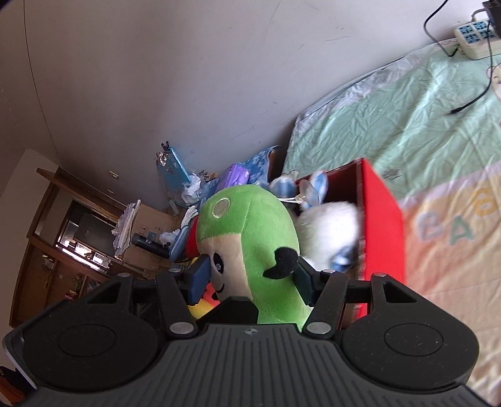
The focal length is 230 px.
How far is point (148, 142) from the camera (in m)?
1.047
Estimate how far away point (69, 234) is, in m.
3.376
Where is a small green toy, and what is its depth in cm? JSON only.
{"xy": [246, 231], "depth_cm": 12.2}
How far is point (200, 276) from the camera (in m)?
0.108
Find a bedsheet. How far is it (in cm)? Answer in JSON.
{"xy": [439, 163], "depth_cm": 25.2}
